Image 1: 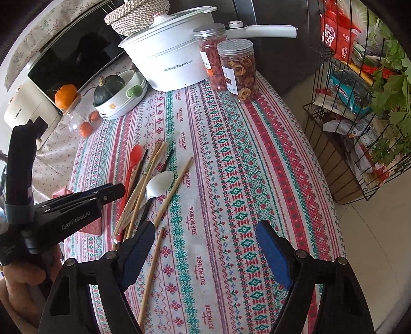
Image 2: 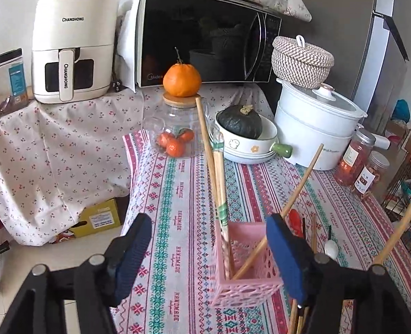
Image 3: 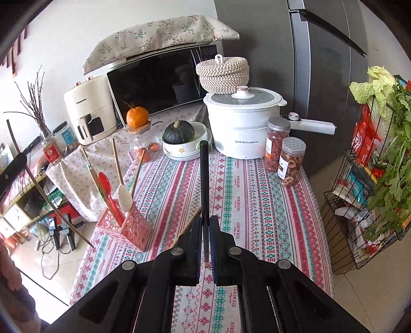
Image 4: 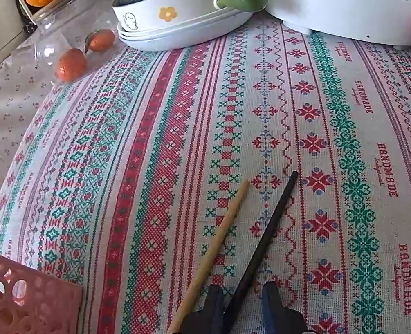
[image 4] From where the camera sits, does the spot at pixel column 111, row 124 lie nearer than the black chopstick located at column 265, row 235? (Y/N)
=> N
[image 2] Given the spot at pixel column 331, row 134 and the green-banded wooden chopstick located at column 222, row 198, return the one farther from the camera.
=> the spot at pixel column 331, row 134
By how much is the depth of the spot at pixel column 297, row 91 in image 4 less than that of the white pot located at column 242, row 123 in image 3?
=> 18.7 centimetres
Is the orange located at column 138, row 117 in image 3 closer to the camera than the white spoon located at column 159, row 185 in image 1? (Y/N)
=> N
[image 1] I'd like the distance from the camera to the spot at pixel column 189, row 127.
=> 28.0 centimetres
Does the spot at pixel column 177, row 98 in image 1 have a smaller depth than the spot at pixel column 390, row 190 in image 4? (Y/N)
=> N
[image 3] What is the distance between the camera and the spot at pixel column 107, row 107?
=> 53.9 centimetres
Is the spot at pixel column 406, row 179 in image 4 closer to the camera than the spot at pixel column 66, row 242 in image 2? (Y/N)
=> Y
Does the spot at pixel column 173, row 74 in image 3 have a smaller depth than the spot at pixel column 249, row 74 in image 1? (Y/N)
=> N
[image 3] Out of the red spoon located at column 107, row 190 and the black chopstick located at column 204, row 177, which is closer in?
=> the black chopstick
